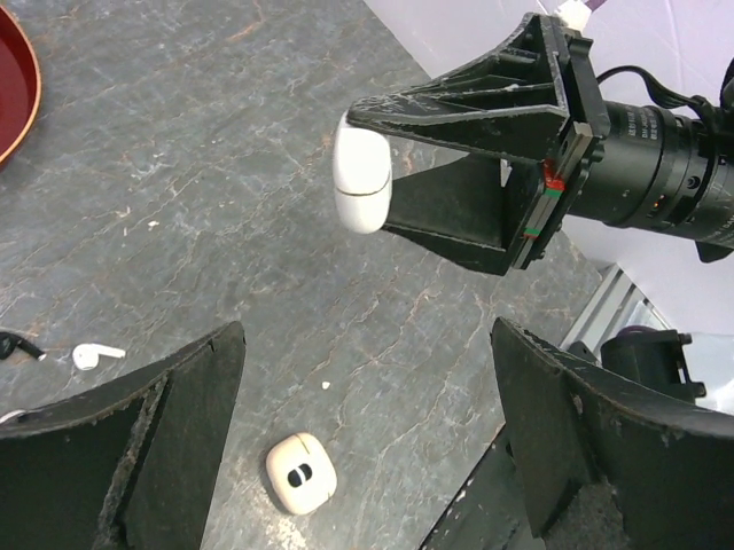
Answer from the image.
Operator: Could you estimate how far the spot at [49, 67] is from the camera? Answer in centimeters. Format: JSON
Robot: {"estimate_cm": 40.5}
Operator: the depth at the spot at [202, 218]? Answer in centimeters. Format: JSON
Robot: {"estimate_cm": 40.8}
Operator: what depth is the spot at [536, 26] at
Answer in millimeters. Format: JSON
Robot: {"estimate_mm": 216}
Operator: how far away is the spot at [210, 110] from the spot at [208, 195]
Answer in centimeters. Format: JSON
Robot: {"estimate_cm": 11.0}
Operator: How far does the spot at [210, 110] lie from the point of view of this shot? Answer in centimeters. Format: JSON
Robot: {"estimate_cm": 46.8}
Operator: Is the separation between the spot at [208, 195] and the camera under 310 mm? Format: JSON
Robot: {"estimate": false}
